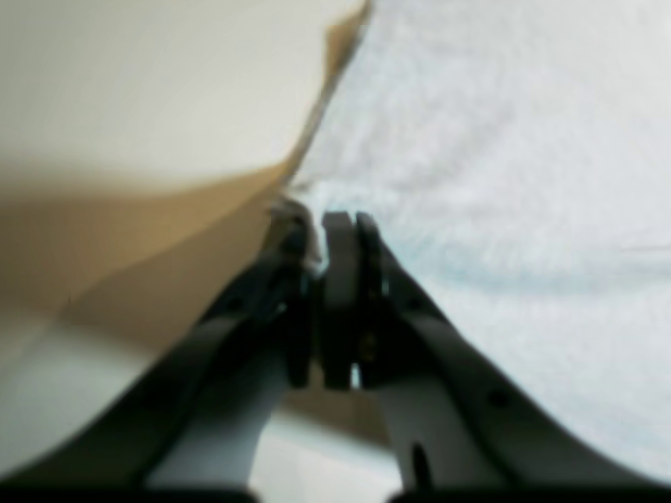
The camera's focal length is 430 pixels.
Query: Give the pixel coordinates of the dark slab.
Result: I don't see the dark slab anywhere in the frame.
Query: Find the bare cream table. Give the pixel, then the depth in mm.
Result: (16, 93), 178 mm
